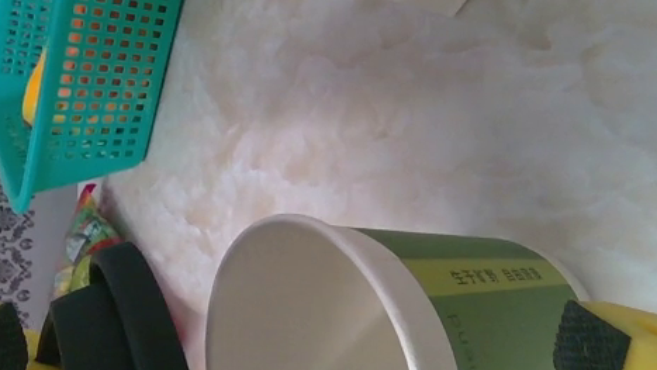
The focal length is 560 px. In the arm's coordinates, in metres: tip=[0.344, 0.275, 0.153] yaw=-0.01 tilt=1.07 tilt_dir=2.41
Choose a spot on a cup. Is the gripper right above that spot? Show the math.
Cup: pixel (471, 298)
Going straight down, the gripper lands at: (647, 275)
Offset right in the image ≈ -0.011 m
Offset up in the image ≈ -0.001 m
Image right, in the arm's axes = (cos(yaw), sin(yaw)) = (cos(-0.01), sin(-0.01)) = (1.000, -0.010)
Image up, in the arm's axes = (-sin(yaw), cos(yaw)) = (0.010, 1.000)
Move = offset right × image right + offset up × image up = -0.011 × (1.000, -0.010) + (-0.001) × (0.010, 1.000) = (-0.011, -0.001) m
Target = tip + move = (0.344, 0.275) + (-0.011, -0.001) = (0.333, 0.274) m
Length of the move = √((-0.011)² + (-0.001)²) = 0.011 m
Lined up (within 0.02 m)? 0.011 < 0.02, so yes
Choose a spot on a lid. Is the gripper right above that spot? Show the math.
Lid: pixel (127, 355)
Going straight down, the gripper lands at: (647, 275)
Offset right in the image ≈ -0.036 m
Offset up in the image ≈ -0.008 m
Image right, in the arm's axes = (cos(yaw), sin(yaw)) = (cos(-0.01), sin(-0.01)) = (1.000, -0.010)
Image up, in the arm's axes = (-sin(yaw), cos(yaw)) = (0.010, 1.000)
Move = offset right × image right + offset up × image up = -0.036 × (1.000, -0.010) + (-0.008) × (0.010, 1.000) = (-0.036, -0.008) m
Target = tip + move = (0.344, 0.275) + (-0.036, -0.008) = (0.308, 0.267) m
Length of the move = √((-0.036)² + (-0.008)²) = 0.037 m
Lined up (within 0.02 m)? 0.037 ≥ 0.02, so no
